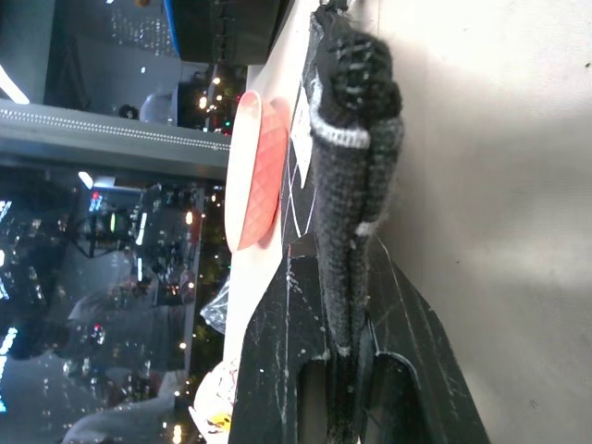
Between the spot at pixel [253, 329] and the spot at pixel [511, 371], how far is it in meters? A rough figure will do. 0.06 metres.
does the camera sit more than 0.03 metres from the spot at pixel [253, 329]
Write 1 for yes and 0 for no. 1
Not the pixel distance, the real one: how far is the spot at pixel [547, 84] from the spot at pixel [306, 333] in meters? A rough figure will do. 0.08 metres.
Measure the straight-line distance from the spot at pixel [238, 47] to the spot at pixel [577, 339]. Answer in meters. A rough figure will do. 0.44 metres.
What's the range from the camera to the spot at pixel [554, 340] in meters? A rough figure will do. 0.08 metres.
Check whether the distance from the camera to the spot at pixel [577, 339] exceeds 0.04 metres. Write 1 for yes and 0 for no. 1
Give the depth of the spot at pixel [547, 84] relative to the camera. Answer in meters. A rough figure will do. 0.09 metres.
